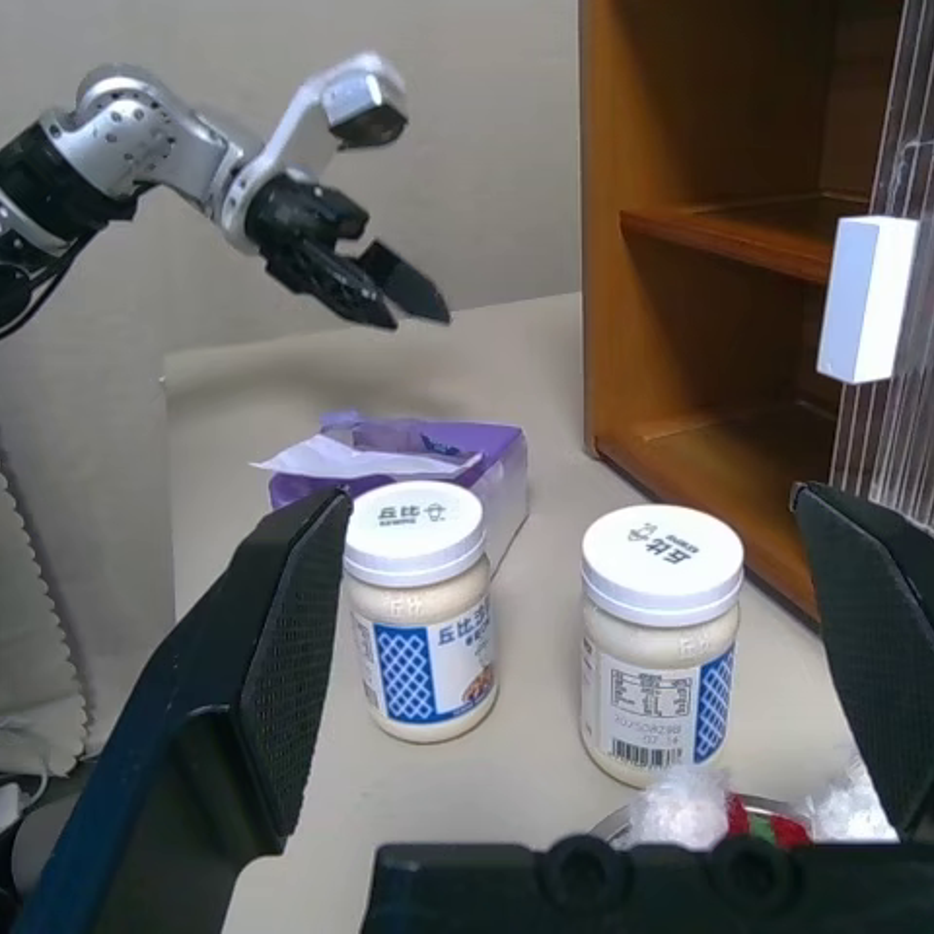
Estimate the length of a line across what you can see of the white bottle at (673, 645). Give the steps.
Real span ≈ 4.9 cm
Edges: (585, 645), (735, 646)
Span in pixels = √((735 − 585)² + (646 − 645)²) = 150 px
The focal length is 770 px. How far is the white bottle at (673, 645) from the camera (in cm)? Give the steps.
Depth = focal length × real span ÷ span in pixels = 770 × 4.9 ÷ 150 = 25.2 cm
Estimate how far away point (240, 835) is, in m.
0.073
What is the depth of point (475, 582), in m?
0.276
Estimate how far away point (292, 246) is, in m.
0.421
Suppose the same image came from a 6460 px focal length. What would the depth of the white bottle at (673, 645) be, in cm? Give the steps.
Depth = focal length × real span ÷ span in pixels = 6460 × 4.9 ÷ 150 = 211.0 cm
